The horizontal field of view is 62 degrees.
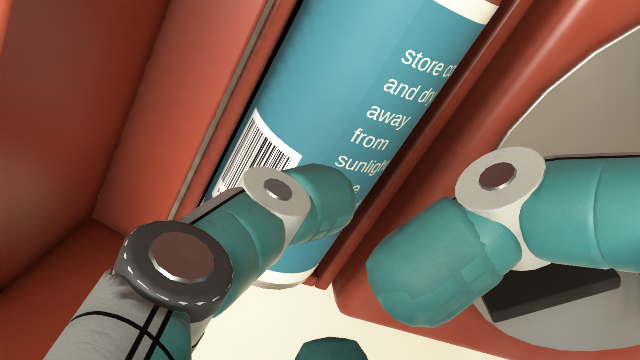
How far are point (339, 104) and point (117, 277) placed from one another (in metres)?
0.13

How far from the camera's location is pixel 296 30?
20.5cm

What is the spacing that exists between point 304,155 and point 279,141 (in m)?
0.01

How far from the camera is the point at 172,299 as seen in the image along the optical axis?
7.6 centimetres

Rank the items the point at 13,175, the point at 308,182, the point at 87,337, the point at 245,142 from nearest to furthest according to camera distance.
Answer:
1. the point at 87,337
2. the point at 308,182
3. the point at 13,175
4. the point at 245,142

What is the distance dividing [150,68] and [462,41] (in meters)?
0.12

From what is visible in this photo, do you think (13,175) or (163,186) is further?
(163,186)

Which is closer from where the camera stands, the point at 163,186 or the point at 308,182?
the point at 308,182

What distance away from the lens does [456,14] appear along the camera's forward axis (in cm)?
18.2

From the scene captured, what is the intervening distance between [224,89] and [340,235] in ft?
0.37

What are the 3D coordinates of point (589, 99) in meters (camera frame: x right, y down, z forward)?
(0.110, -0.033, 0.217)

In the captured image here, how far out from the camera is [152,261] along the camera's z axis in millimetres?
79

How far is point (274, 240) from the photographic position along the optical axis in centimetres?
10.3

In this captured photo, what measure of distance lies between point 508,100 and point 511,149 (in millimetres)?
132

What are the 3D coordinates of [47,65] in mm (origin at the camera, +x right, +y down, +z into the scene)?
(-75, -32, 147)

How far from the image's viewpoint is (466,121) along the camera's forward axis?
23.1 centimetres

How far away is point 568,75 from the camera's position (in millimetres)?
209

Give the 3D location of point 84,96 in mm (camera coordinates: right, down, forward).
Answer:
(-79, -28, 179)

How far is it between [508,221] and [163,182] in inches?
7.13

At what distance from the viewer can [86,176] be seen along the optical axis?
222mm

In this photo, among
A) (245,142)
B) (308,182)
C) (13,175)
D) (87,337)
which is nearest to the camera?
(87,337)

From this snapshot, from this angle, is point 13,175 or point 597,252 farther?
point 13,175

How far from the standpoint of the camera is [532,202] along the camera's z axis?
85 millimetres
